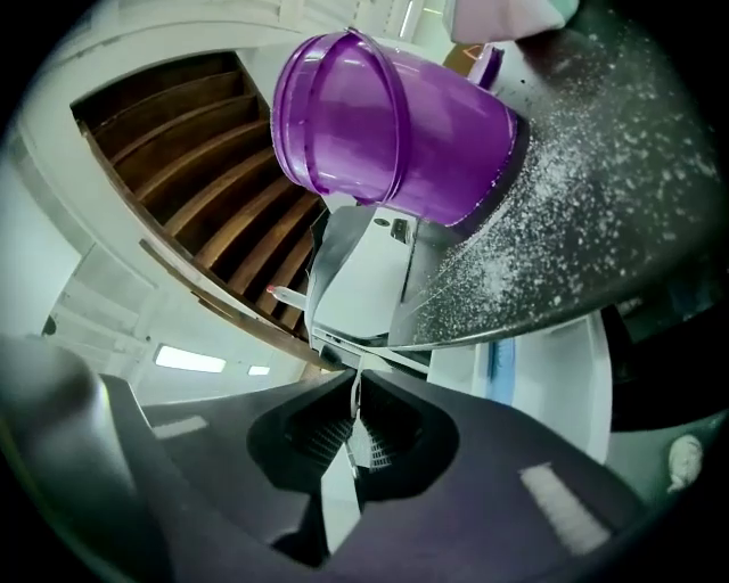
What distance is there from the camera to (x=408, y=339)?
0.152 metres

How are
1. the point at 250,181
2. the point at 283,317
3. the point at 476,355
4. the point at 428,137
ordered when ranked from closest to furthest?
the point at 428,137, the point at 476,355, the point at 250,181, the point at 283,317

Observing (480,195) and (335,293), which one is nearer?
(480,195)

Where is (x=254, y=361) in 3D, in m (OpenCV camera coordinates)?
(-2.353, 1.656, 3.250)

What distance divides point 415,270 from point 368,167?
0.139 metres

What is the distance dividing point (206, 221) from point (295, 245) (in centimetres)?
78.2

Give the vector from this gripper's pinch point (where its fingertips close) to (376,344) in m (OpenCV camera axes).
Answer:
(0.054, 0.132, 0.423)

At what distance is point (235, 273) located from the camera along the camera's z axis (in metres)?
1.041

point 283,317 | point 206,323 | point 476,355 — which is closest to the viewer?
point 476,355

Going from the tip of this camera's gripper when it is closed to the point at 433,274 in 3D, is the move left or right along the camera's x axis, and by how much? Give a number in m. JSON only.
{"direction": "right", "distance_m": 0.074}

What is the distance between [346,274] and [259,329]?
1.316 meters

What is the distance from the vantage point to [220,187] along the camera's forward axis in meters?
0.806

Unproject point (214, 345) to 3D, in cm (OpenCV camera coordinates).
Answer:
(-213.6, 86.4, 197.9)

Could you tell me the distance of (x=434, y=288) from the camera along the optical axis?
0.474 ft

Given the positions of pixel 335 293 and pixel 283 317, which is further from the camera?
pixel 283 317

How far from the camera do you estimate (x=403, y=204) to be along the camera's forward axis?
144 mm

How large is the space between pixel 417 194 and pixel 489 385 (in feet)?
0.513

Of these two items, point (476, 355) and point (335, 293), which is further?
point (335, 293)

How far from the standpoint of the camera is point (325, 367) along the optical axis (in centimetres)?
134.9

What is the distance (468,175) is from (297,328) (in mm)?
1633

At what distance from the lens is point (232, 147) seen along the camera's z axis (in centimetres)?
81.3

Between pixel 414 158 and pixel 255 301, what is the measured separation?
1.413 m

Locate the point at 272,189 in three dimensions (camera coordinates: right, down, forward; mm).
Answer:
(-707, -770, 1176)

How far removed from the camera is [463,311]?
9.2 cm

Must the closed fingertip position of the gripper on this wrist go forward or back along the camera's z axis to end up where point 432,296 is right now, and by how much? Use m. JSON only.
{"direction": "forward", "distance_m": 0.037}

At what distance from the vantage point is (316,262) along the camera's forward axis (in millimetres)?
479

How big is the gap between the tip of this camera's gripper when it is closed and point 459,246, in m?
0.125
